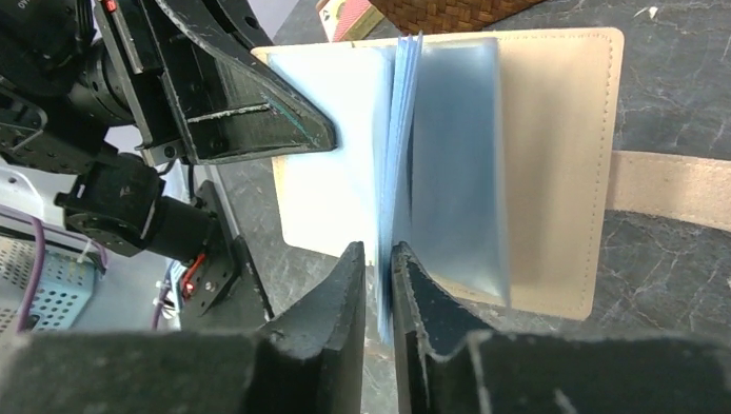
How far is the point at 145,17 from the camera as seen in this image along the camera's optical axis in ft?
0.70

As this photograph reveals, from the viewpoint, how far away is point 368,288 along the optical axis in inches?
12.75

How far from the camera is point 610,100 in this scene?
15.1 centimetres

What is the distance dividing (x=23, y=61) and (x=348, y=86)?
0.644 feet

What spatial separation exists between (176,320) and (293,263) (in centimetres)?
19.6

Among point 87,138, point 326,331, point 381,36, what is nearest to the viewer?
point 326,331

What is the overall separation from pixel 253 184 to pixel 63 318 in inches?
18.81

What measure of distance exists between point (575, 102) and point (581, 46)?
1.9 cm

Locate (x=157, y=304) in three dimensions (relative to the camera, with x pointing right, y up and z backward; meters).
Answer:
(-0.246, -0.116, -0.550)

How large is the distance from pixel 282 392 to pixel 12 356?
0.90 inches

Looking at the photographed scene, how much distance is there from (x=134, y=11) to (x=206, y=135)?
6.4 centimetres

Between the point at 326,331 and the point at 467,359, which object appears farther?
the point at 326,331

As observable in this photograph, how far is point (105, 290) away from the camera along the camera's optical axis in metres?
0.73

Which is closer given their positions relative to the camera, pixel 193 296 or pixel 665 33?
pixel 665 33

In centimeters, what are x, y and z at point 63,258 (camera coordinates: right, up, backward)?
(-48.5, -8.3, -74.9)

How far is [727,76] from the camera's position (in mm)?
208

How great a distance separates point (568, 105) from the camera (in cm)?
15.8

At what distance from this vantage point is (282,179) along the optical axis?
23.6cm

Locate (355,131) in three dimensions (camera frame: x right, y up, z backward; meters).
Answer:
(-0.004, 0.033, -0.197)

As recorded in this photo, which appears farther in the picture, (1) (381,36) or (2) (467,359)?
(1) (381,36)

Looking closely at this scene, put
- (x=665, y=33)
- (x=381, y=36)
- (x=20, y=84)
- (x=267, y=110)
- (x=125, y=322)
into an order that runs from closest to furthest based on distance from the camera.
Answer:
(x=267, y=110) < (x=665, y=33) < (x=20, y=84) < (x=381, y=36) < (x=125, y=322)

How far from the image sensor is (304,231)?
0.24m

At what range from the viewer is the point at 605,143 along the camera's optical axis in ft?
0.51
